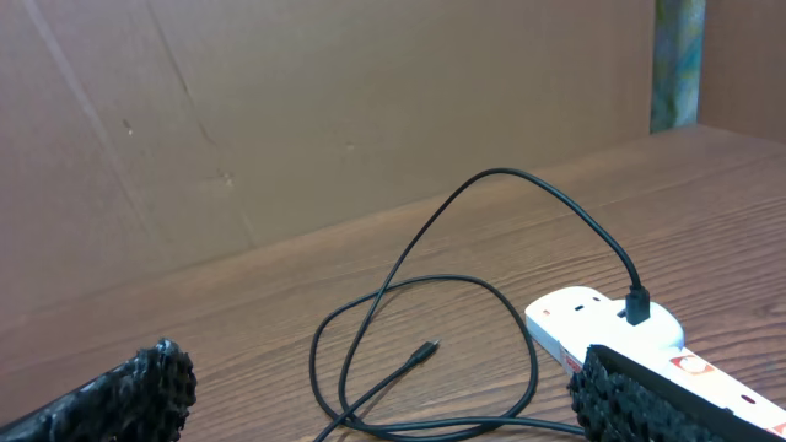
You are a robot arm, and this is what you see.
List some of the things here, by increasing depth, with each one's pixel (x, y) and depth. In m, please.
- white power strip: [565, 322]; 0.299 m
- black cable: [426, 350]; 0.339 m

